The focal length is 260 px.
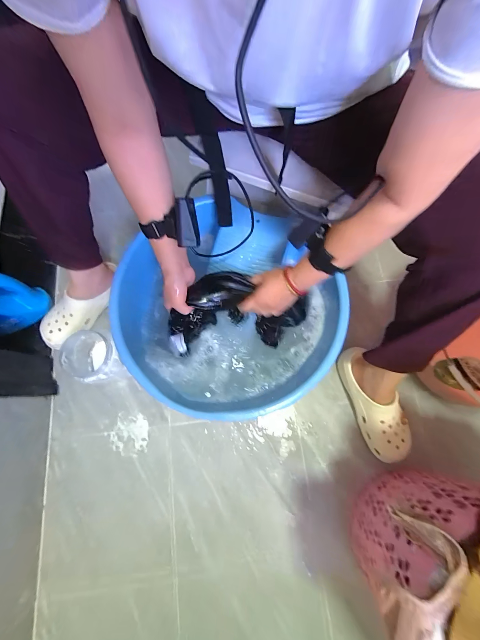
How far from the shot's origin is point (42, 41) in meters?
0.36

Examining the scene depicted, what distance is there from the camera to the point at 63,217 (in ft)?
1.57

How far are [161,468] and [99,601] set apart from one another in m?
0.26

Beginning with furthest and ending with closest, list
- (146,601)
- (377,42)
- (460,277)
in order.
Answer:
(146,601) → (460,277) → (377,42)

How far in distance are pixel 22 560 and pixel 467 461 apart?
3.109 feet

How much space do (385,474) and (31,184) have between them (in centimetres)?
89.1

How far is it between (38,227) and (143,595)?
2.452 ft

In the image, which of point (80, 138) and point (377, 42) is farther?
point (80, 138)

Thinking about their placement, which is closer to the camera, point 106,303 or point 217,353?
point 217,353

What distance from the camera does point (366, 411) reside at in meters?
0.57

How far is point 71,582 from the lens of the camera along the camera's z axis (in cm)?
50.8

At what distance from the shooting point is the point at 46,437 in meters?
0.58

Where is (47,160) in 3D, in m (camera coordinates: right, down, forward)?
(-0.324, -0.267, 0.430)

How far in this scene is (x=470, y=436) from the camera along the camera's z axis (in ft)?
2.06

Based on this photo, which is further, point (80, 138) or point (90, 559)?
point (90, 559)

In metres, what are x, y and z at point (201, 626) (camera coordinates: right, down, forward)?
(-0.078, 0.614, 0.513)

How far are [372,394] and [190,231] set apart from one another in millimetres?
496

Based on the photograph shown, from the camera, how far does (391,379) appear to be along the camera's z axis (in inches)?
20.34

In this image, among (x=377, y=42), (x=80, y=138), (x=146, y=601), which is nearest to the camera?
(x=377, y=42)

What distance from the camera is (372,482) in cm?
56.5

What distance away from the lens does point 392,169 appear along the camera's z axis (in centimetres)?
26.9

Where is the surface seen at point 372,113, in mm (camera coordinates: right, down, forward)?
(209, -327, 405)

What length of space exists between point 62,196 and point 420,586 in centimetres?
79.6
